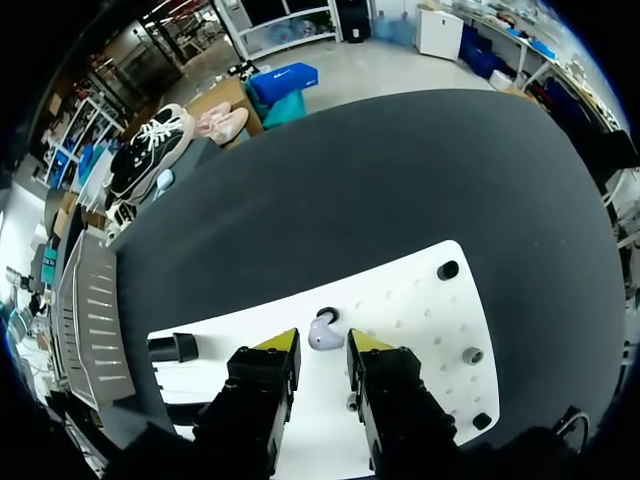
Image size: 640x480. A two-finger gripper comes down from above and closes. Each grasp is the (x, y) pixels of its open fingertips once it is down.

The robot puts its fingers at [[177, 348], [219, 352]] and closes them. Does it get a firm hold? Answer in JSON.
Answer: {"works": true}

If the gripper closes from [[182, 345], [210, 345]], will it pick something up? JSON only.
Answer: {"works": true}

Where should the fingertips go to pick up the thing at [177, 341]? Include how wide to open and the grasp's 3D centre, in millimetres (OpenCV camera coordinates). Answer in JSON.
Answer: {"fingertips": [[191, 318], [201, 373]], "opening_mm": 45, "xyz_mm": [-101, 75, 131]}

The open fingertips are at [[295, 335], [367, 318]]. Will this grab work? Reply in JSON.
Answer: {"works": true}

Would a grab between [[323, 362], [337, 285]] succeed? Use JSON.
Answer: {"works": true}

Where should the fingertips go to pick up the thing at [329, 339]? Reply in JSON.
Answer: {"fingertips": [[300, 329], [360, 318]]}

